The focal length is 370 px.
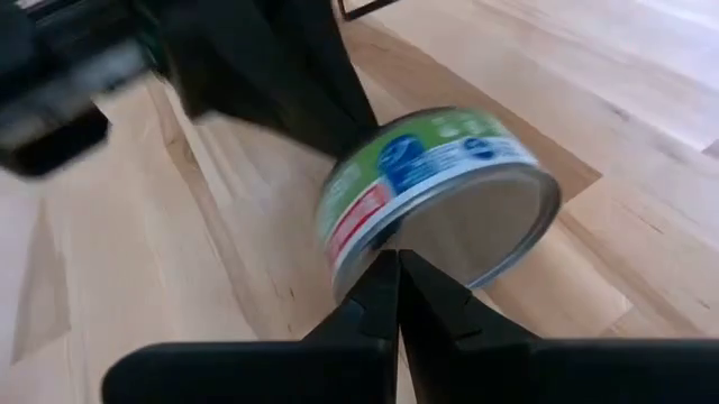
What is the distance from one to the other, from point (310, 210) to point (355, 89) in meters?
0.089

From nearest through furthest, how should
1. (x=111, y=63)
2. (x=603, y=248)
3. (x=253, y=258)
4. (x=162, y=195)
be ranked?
(x=111, y=63), (x=603, y=248), (x=253, y=258), (x=162, y=195)

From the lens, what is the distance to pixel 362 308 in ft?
0.227

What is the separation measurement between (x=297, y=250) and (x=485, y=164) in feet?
0.397

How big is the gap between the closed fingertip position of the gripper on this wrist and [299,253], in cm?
9.3

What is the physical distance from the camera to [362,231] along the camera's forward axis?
10.0cm

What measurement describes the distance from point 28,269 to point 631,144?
0.354 m

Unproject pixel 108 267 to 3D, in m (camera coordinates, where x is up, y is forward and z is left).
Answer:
(-0.037, 0.208, 0.149)

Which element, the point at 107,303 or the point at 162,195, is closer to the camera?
the point at 107,303

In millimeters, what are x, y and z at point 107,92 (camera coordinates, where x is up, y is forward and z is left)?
(37, 119, 86)

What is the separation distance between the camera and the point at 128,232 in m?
0.220

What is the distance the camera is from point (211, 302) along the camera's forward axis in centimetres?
18.3

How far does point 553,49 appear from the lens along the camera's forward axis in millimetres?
239

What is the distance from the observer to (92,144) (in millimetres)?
134

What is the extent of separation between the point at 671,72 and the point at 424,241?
0.679 ft

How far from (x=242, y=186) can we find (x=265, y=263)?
58mm

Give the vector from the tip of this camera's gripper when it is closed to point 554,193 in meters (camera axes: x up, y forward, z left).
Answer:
(0.022, 0.011, -0.052)

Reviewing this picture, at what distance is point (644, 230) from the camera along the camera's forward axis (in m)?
0.163

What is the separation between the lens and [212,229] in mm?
209

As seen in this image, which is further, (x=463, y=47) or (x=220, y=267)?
(x=463, y=47)

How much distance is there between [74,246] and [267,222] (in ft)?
0.418

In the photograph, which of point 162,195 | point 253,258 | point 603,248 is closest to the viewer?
point 603,248

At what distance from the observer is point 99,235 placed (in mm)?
224

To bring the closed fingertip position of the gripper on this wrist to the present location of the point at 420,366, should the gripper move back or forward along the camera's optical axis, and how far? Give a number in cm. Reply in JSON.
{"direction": "back", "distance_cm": 3.1}

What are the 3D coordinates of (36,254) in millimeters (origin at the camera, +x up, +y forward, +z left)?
(-32, 225, 207)

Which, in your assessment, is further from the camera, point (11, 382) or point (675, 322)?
point (11, 382)

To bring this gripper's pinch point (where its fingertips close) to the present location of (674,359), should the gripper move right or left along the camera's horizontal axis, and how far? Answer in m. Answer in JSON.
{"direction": "right", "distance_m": 0.019}
